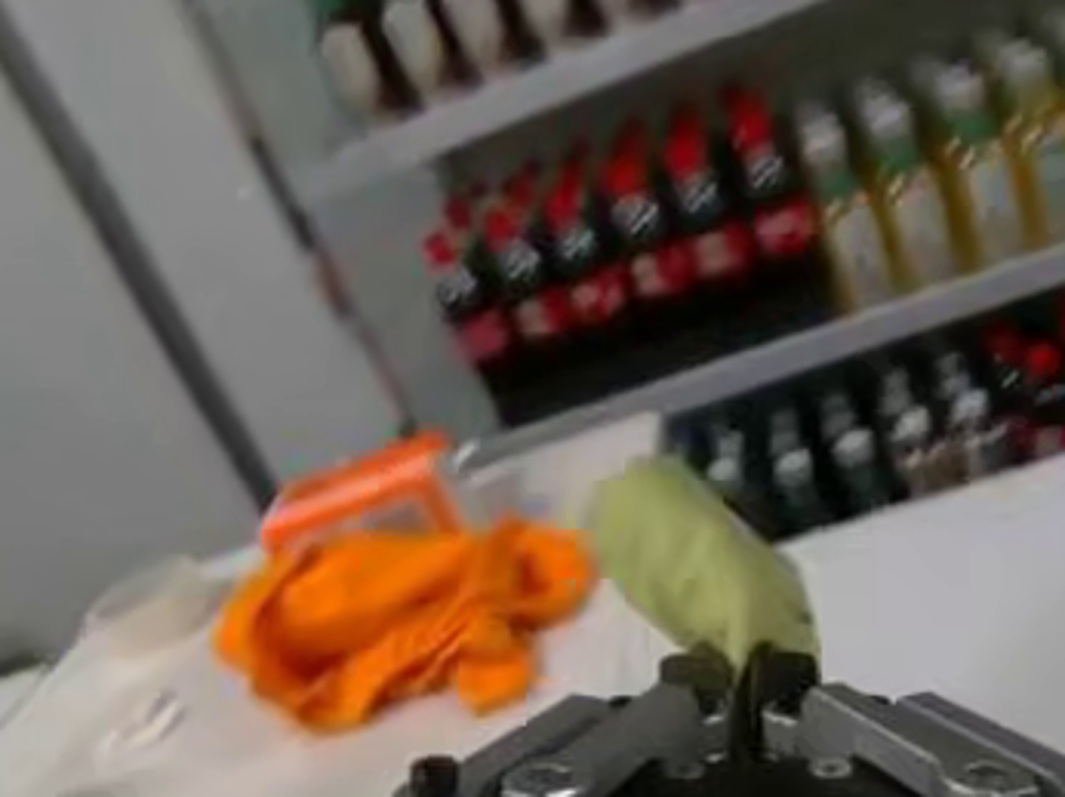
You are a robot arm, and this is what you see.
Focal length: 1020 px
Work out how long the cloth near x=377, y=616 is. Round it.
About 24 centimeters.

Depth to the cloth near x=377, y=616, please. Round it.
About 67 centimeters.

